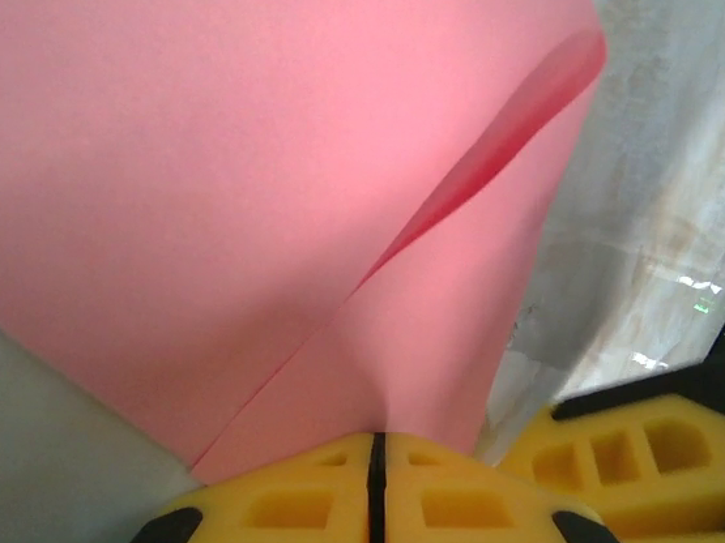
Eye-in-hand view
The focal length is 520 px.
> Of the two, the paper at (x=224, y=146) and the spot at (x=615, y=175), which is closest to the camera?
The paper at (x=224, y=146).
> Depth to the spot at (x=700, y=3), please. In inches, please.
5.5 inches.
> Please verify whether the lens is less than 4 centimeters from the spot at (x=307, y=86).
No.
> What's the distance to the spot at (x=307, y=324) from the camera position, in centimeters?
7.4 centimeters.
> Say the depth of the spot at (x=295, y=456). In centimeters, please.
7.9 centimeters.
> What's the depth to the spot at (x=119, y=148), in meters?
0.050 meters.
